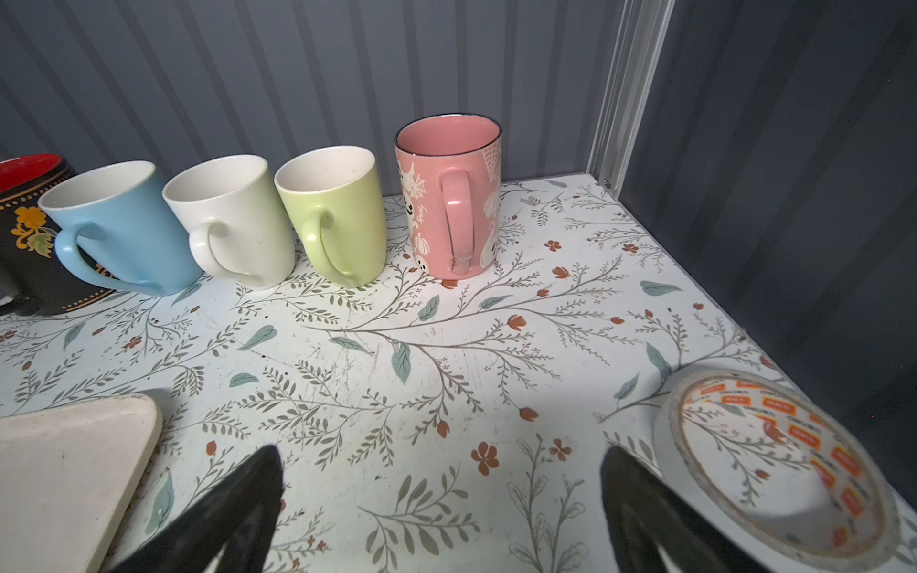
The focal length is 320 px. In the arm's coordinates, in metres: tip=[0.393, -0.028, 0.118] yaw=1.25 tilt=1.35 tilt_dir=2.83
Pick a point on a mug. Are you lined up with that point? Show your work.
Mug: at (444, 138)
Spot straight below the gripper: (457, 560)
Gap right in the image ≈ -0.002 m
Gap up in the image ≈ 0.256 m
Image right, in the arm's axes = (cos(yaw), sin(yaw)) = (cos(1.25), sin(1.25)) = (0.315, 0.949)
Image up, in the arm's axes = (-sin(yaw), cos(yaw)) = (-0.949, 0.315)
Move = gap right × image right + gap up × image up = -0.002 × (0.315, 0.949) + 0.256 × (-0.949, 0.315) = (-0.244, 0.079) m
Target = tip + move = (0.393, -0.028) + (-0.244, 0.079) = (0.149, 0.051) m
Distance to move = √((-0.244)² + 0.079²) = 0.256 m
Lined up (within 0.02 m)? 0.256 ≥ 0.02, so no
